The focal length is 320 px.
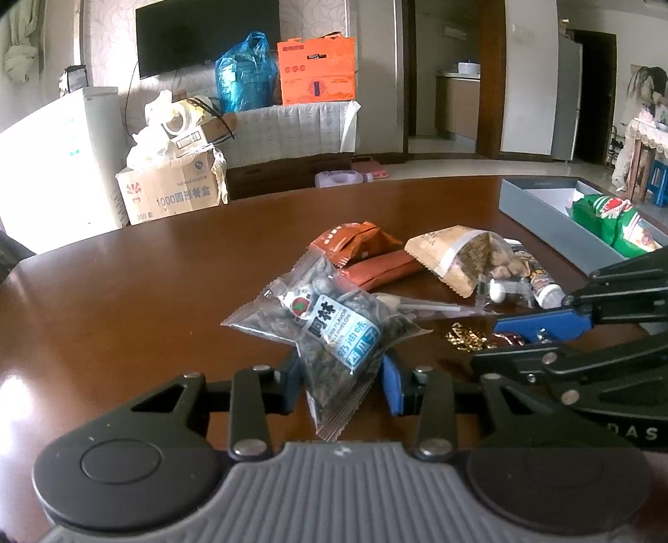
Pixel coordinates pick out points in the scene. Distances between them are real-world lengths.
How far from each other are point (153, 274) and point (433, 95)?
12.895ft

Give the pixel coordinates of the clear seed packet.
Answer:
(331, 332)

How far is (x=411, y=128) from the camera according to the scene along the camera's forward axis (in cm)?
325.2

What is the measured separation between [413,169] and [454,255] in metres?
2.088

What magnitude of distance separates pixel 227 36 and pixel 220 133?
893 millimetres

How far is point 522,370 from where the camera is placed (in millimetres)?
116

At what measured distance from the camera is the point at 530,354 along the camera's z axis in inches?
4.63

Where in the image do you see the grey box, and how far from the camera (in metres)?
(542,210), 0.280 metres

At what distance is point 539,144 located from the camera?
2.557 metres

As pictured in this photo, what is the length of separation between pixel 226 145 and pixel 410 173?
120.4 cm

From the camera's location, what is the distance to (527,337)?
0.498 ft

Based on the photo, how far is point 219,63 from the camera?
1.424 metres

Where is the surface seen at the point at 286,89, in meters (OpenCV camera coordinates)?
(-0.270, -1.004, 1.503)

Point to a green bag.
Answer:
(610, 218)

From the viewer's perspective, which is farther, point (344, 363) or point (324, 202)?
point (324, 202)

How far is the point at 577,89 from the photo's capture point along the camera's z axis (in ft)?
7.728

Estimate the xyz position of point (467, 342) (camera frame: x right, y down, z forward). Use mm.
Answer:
(85, 45, 182)

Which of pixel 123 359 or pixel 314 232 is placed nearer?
pixel 123 359

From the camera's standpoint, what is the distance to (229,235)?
32.7cm

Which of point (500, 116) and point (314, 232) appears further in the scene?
point (500, 116)
